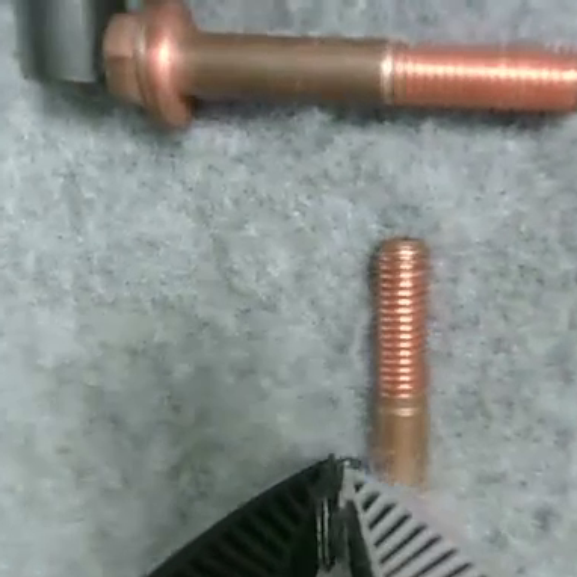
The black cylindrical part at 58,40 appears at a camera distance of 109 mm.
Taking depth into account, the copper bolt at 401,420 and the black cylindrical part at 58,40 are 85 mm apart.
